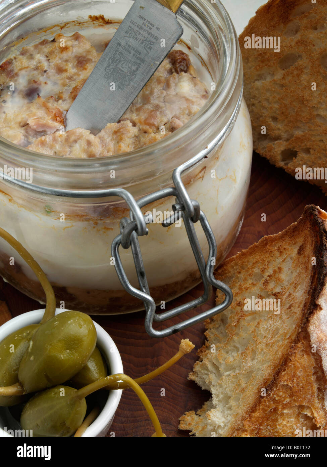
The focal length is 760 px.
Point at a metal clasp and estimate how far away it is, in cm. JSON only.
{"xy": [204, 266], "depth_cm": 28.5}
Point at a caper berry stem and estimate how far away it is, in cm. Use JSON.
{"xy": [131, 385], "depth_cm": 27.0}
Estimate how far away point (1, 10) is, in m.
0.33
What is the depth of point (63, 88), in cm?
32.4
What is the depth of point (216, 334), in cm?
33.2
